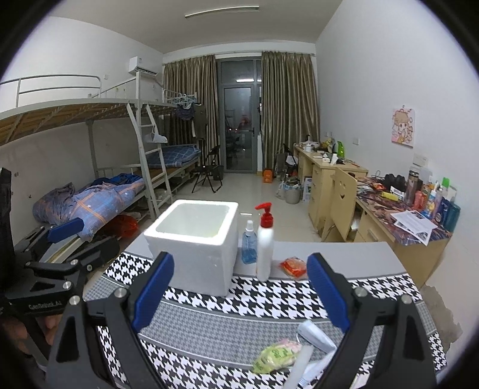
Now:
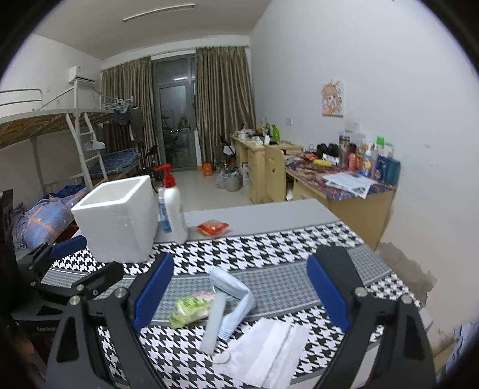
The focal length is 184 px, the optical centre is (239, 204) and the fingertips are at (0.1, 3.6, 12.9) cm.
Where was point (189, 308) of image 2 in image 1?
[279, 359]
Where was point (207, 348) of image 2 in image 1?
out of view
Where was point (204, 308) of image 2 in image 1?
[289, 358]
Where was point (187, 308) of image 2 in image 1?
[277, 359]
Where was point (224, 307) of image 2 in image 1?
[309, 358]
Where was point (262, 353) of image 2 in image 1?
out of view
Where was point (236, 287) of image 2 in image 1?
[324, 343]
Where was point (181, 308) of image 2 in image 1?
[271, 359]
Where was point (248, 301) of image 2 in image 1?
[333, 356]
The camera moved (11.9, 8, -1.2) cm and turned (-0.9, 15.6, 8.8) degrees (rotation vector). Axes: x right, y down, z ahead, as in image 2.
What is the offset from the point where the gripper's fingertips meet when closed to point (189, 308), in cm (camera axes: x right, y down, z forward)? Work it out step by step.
Match in image 1: (279, 359)
Lens distortion: too large to triangulate
Estimated depth ≈ 24.3 cm
Right of the camera ≈ -7.7 cm
Down from the camera ≈ 16.1 cm
Offset = (right, down, depth) - fingertips = (-7.7, 16.1, 24.3) - (0.1, 3.6, 12.9) = (-7.8, 12.5, 11.4) cm
If I closed now, would that point be between the fingertips? no
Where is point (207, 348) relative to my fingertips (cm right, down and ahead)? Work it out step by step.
Match in image 1: out of view, so can't triangulate
Estimated depth ≈ 19.6 cm
Right of the camera ≈ -4.5 cm
Down from the camera ≈ 20.3 cm
Offset = (right, down, depth) - fingertips = (-4.5, 20.3, 19.6) - (0.1, 3.6, 12.9) = (-4.6, 16.7, 6.7) cm
If I closed now, would that point be between the fingertips? no
